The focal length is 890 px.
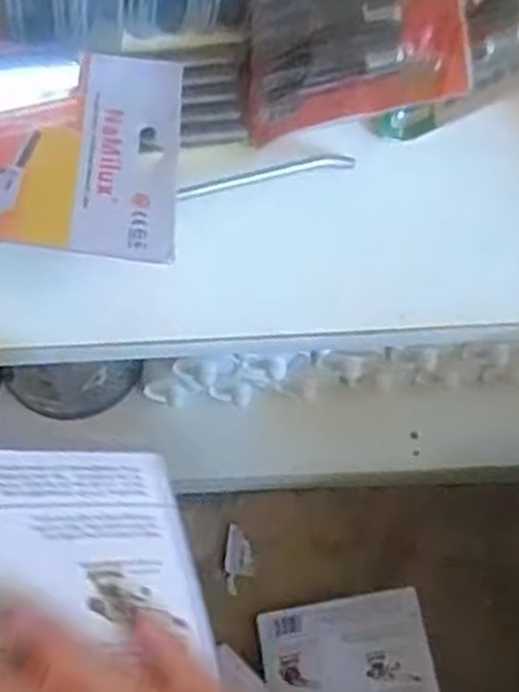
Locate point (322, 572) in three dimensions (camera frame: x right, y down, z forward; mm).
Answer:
(50, 182, 707)

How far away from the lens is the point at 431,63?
1.264ft

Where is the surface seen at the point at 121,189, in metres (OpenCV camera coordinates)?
(-0.059, -0.066, 0.379)

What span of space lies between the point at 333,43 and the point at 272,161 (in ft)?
0.190

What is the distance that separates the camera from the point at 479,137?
0.427 meters

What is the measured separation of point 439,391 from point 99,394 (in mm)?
257

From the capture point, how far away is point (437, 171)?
42.4 cm

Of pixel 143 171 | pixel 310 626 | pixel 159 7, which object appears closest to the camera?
pixel 143 171

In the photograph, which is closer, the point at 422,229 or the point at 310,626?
the point at 422,229

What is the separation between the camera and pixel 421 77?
0.388 m

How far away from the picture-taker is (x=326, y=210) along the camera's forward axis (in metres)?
0.419

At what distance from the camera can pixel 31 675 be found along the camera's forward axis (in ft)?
0.767

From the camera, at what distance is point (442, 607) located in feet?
2.294

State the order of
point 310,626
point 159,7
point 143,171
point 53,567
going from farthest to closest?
point 310,626
point 159,7
point 143,171
point 53,567

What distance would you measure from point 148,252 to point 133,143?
6.3 centimetres

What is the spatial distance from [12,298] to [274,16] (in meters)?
0.171

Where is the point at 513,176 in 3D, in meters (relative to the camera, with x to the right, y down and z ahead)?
(0.113, -0.075, 0.422)

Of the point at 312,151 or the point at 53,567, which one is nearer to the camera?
the point at 53,567

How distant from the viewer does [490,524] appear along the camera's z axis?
72.0cm

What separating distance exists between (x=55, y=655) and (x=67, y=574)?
34mm

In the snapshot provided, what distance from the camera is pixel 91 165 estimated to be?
0.384 metres

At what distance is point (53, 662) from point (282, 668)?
43.2 centimetres

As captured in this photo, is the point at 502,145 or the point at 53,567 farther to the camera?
the point at 502,145
